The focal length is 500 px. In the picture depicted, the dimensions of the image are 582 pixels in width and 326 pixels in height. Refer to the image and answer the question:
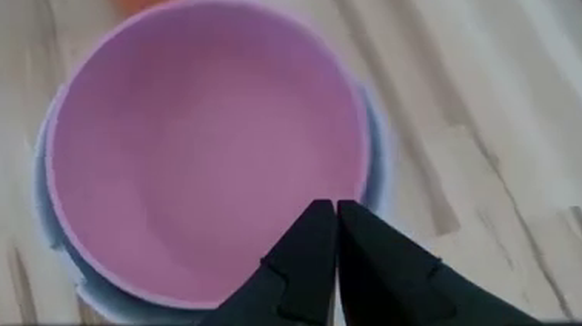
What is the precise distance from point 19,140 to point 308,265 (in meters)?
0.34

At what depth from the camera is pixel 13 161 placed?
0.34m

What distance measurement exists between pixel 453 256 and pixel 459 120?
100 mm

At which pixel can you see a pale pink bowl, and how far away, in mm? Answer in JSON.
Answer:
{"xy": [203, 147], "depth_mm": 290}

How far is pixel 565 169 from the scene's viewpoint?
1.188 feet

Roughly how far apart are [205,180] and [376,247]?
214 mm

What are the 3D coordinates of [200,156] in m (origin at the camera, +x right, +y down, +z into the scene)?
(-0.052, -0.004, 0.289)

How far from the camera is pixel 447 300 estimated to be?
0.07 meters

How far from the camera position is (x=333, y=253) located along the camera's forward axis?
0.08 meters

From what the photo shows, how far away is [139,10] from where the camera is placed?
0.36m

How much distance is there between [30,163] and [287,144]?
190mm

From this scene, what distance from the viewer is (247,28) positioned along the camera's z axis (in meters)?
0.26

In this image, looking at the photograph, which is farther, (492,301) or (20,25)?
(20,25)

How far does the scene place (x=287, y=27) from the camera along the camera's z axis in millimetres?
250

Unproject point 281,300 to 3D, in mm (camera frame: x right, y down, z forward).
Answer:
(-1, 17, 64)

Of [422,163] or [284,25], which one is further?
[422,163]

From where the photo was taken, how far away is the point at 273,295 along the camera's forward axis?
65mm

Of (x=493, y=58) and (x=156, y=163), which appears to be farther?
(x=493, y=58)
